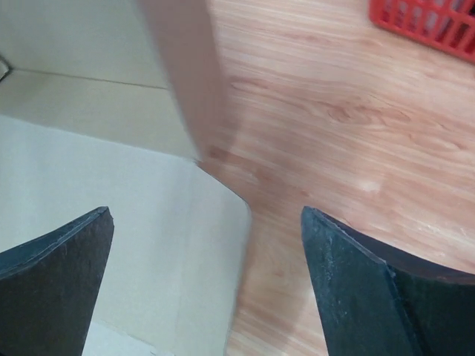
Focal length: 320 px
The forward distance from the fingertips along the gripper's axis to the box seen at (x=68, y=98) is 174 mm.
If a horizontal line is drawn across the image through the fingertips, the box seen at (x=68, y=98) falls above it.
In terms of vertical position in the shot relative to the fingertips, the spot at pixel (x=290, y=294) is further down.
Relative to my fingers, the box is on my left.
